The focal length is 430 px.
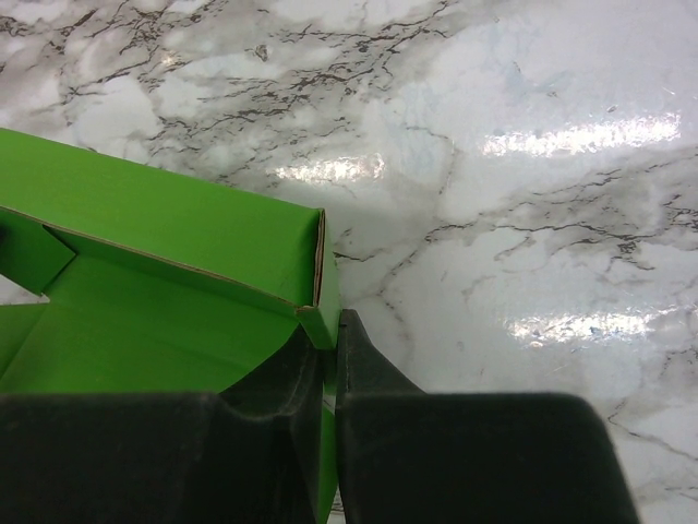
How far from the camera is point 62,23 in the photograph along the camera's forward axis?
190 millimetres

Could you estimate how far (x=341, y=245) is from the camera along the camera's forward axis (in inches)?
6.95

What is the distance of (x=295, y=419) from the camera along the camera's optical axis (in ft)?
0.22

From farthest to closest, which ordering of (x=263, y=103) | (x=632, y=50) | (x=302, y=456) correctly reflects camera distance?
(x=263, y=103) → (x=632, y=50) → (x=302, y=456)

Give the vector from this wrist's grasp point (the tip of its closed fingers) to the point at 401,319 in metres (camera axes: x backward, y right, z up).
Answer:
(-0.026, 0.026, -0.003)

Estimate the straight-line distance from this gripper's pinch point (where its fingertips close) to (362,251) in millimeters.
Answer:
37

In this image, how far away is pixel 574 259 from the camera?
0.16 m

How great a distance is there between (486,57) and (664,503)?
0.599 ft

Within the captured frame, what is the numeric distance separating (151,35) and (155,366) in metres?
0.14

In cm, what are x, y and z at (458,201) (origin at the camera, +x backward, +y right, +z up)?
(-16.4, 4.1, 2.4)

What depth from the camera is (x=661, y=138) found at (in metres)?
0.15

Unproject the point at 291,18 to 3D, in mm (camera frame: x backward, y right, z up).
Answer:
(-168, -24, 97)

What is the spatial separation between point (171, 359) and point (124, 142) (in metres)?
0.10

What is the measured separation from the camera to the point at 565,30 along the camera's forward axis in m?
0.15

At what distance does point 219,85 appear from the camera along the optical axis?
17.8 centimetres

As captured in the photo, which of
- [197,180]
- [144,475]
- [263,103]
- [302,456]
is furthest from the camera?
[263,103]

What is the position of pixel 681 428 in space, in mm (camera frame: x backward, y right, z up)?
(-159, 123, -61)

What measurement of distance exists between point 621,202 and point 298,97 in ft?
0.42

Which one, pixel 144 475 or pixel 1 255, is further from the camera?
pixel 1 255

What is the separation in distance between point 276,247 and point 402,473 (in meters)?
0.07

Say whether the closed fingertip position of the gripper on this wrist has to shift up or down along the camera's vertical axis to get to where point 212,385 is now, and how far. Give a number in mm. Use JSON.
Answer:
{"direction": "down", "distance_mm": 25}

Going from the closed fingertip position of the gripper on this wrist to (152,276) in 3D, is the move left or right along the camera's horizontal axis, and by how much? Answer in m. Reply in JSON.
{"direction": "left", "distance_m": 0.072}

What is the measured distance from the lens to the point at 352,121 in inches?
6.63

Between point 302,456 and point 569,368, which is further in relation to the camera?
point 569,368

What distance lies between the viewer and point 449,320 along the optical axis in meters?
0.17

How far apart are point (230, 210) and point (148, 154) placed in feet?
0.39

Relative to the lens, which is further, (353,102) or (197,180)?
(353,102)
